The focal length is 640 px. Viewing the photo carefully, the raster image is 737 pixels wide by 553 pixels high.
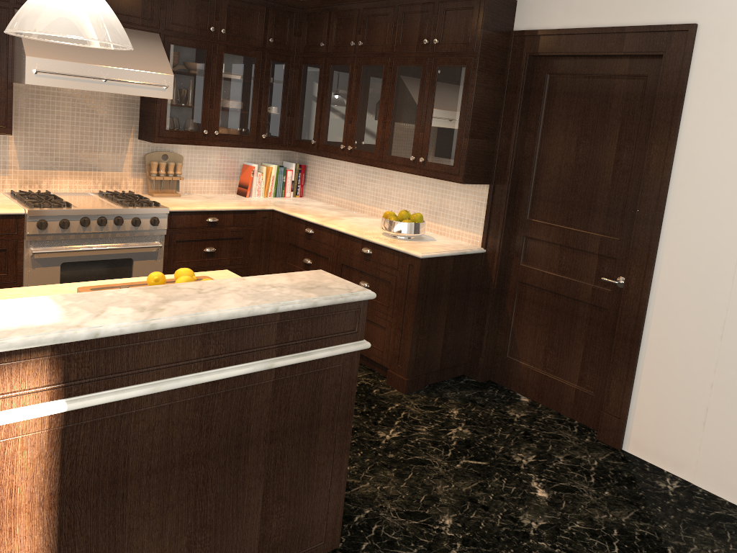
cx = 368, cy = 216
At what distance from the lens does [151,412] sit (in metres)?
1.79

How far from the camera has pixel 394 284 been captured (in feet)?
13.4

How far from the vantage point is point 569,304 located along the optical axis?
12.9 ft

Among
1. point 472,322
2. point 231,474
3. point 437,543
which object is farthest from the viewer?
point 472,322

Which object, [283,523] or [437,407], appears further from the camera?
[437,407]

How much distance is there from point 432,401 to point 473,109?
1.83m

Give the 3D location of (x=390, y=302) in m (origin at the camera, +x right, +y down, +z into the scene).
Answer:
(0.14, 0.56, 4.12)

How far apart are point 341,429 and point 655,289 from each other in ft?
6.68

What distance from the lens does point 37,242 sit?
4.01 metres

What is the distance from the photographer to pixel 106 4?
171cm

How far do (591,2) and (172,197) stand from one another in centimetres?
332

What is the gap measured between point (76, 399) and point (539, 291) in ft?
10.1

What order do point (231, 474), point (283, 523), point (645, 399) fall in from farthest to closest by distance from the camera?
point (645, 399), point (283, 523), point (231, 474)

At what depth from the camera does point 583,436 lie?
3.69 metres

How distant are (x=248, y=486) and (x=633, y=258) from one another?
2.43 meters

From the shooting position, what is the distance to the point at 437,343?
4.16 metres

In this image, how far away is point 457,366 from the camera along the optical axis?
4365mm

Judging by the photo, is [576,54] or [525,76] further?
[525,76]

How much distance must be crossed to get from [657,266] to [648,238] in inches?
6.1

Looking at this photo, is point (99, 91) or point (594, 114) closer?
point (594, 114)

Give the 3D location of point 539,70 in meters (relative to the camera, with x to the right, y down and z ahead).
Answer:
(1.08, -0.92, 4.03)

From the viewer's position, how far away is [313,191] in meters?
5.75

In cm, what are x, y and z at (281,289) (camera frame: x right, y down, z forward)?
(-29, 24, 214)
